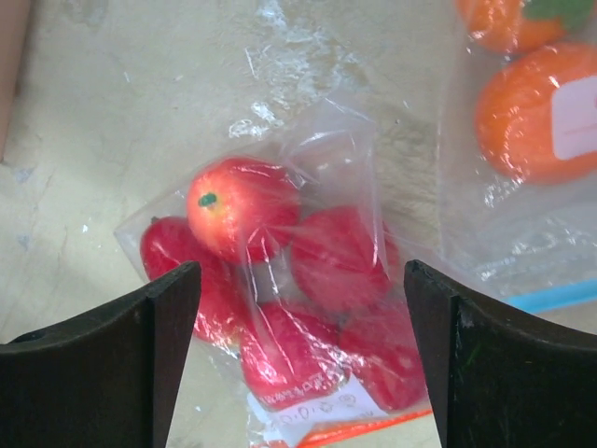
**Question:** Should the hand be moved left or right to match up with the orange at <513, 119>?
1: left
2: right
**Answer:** 2: right

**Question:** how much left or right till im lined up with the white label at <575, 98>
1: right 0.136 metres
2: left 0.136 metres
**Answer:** 1: right 0.136 metres

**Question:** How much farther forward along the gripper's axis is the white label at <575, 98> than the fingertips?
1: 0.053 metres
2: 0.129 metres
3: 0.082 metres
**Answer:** 3: 0.082 metres

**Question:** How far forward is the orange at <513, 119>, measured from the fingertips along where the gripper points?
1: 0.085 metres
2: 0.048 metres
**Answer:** 1: 0.085 metres

